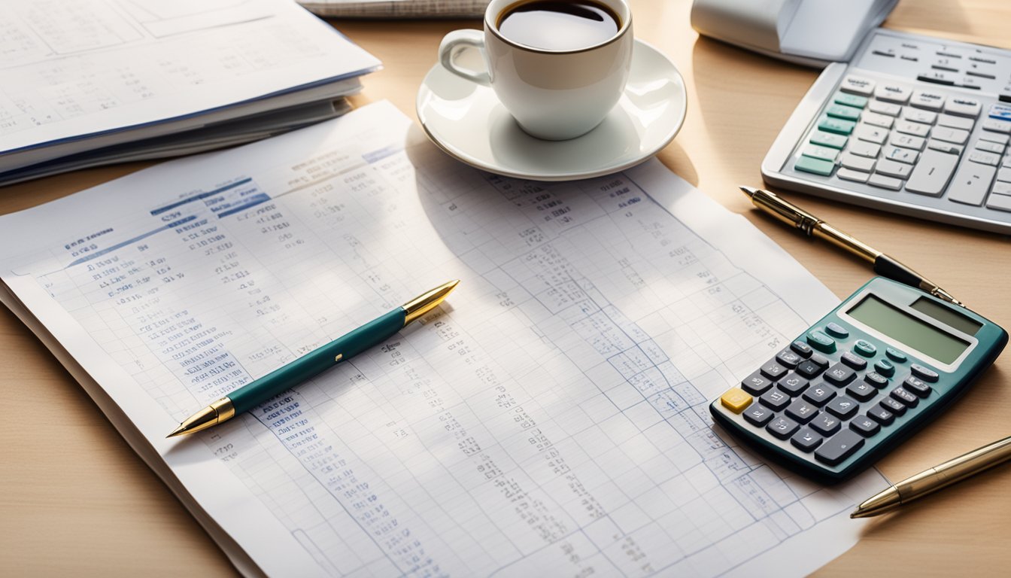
Query: Depth estimate for the gold ballpoint pen at (x=844, y=241), please.
Result: 654 mm or so.
Query: Please report the distance between the lens and the calculator display screen at (x=908, y=329).
Result: I'd estimate 597 mm.
Query: what is distance of the calculator with green keys at (x=860, y=381) to the camera
Result: Close to 575 mm.
